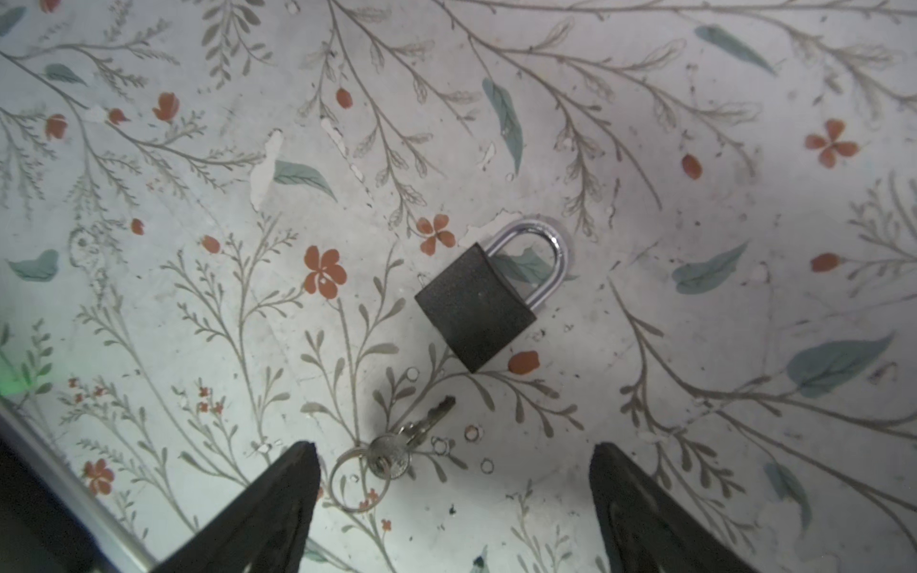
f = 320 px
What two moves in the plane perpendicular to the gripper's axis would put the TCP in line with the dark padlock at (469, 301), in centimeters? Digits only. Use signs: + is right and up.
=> 0.6, 3.4
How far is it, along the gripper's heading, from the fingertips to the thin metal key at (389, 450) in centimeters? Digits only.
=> 1.8
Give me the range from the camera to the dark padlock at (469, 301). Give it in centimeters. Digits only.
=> 10.5
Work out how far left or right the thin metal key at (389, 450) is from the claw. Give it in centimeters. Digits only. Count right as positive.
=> -2.3
